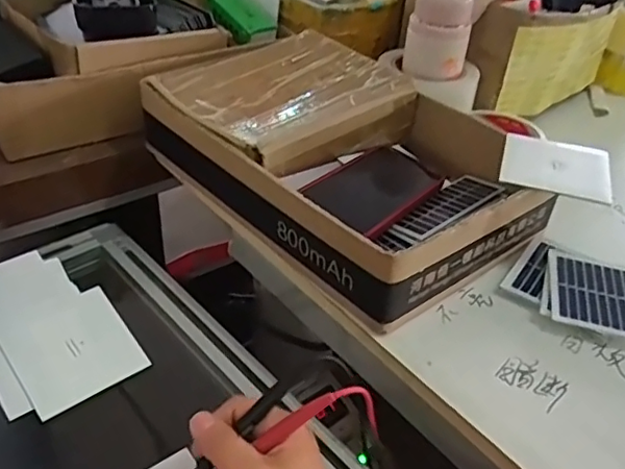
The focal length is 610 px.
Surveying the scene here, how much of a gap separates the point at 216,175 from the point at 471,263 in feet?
0.79

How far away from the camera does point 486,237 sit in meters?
0.49

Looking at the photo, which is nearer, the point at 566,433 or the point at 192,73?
the point at 566,433

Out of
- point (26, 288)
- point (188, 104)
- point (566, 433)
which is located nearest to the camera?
point (566, 433)

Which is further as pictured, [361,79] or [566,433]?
[361,79]

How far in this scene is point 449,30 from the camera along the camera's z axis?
64.8 centimetres

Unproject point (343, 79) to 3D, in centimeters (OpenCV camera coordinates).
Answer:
(3.3, -16.4, 64.9)

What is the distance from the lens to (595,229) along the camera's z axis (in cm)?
61.0

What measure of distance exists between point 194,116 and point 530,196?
11.95 inches

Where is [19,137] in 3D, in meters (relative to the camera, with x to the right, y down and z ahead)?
(-0.291, -0.097, 0.609)

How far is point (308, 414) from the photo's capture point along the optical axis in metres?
0.37

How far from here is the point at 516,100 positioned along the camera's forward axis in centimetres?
72.3

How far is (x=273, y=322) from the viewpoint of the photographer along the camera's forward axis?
28.08 inches

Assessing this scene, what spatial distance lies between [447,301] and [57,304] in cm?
32.9

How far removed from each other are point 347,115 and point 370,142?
0.215 feet

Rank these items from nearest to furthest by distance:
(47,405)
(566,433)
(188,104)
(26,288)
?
(566,433), (47,405), (26,288), (188,104)

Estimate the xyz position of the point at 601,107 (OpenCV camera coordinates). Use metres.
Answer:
(0.391, -0.171, 0.823)

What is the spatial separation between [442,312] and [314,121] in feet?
0.70

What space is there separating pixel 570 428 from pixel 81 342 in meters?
0.38

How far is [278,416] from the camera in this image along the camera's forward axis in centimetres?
39.0

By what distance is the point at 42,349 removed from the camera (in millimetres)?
491

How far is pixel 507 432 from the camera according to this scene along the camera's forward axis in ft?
1.30

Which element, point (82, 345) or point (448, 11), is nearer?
point (82, 345)
